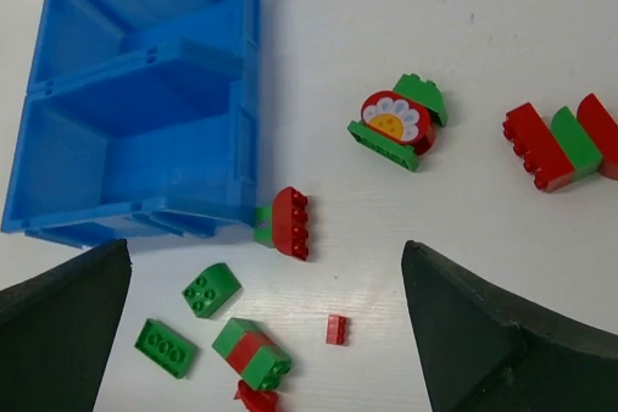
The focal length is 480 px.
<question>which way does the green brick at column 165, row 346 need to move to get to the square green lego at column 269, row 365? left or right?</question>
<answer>Right</answer>
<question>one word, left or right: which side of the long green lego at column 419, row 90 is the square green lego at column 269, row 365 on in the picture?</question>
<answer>Left</answer>
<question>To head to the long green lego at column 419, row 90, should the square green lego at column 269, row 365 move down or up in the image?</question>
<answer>Up</answer>
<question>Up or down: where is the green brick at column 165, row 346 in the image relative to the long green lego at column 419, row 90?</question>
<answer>Down</answer>
